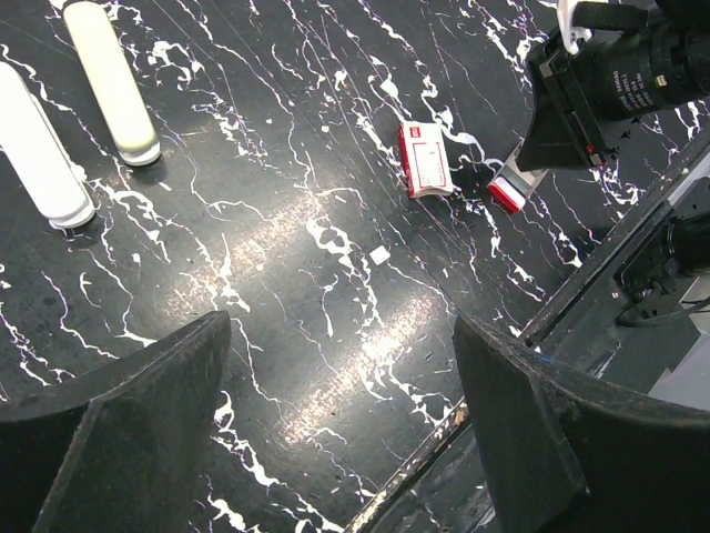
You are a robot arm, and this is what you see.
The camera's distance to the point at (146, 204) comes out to 329 mm.
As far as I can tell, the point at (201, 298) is 328 mm from the camera.
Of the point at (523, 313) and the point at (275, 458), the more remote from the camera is the point at (523, 313).
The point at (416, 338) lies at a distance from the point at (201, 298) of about 179 mm.
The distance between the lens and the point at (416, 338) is 372 mm.
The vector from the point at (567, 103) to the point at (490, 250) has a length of 142 mm.
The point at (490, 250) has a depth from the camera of 408 mm.
